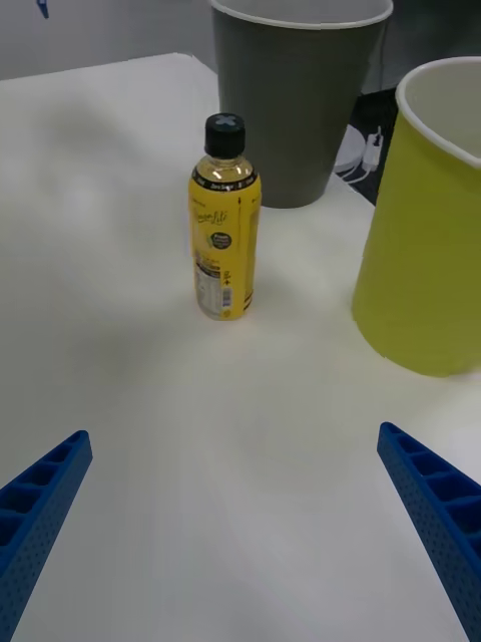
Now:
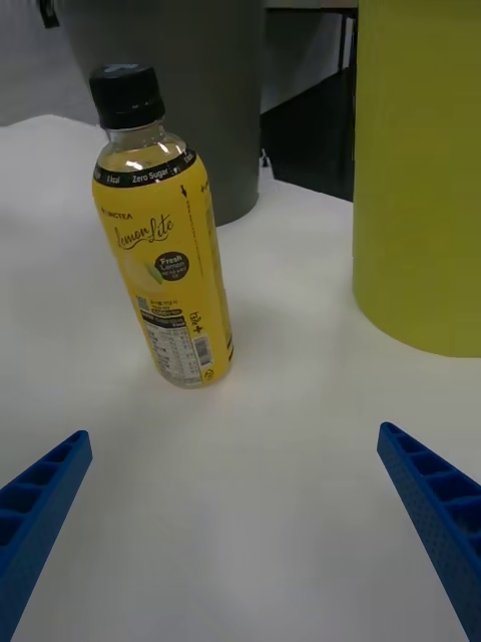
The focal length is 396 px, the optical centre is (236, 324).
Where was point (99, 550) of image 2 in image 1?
[127, 387]
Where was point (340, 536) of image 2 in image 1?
[262, 432]
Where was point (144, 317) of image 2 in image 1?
[197, 263]
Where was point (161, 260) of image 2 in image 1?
[215, 235]
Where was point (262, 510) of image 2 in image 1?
[224, 402]
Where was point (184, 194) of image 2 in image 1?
[239, 202]
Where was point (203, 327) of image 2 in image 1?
[231, 282]
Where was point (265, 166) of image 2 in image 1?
[376, 144]
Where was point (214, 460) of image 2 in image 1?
[209, 366]
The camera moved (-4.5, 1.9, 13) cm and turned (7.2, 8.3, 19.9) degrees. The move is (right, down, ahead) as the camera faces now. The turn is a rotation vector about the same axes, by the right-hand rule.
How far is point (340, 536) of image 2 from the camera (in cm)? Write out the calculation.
Same point in image 1: (262, 432)
Lens distortion: small
Corrected for the turn = (262, 432) rotated by (-7.2, -8.3, -19.9) degrees = (251, 480)
Disparity in x = 251 - 340 = -89 px
Pixels from centre = 251 - 236 = 15 px
Depth = (focal length · move right - pixels from centre · move ahead) / disparity = (396 · (-4.5) - 15 · 13) / (-89) = (-1782 - 195) / (-89) = -1977 / (-89) = 22.2 cm
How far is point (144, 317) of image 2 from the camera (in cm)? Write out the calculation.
Same point in image 1: (197, 263)
Lens distortion: small
Corrected for the turn = (197, 263) rotated by (-7.2, -8.3, -19.9) degrees = (129, 339)
Disparity in y = 339 - 317 = 22 px
Pixels from centre = 339 - 324 = 15 px
Depth = (focal length · move down - pixels from centre · move ahead) / disparity = (396 · 1.9 - 15 · 13) / 22 = (752.4 - 195) / 22 = 557.4 / 22 = 25.3 cm
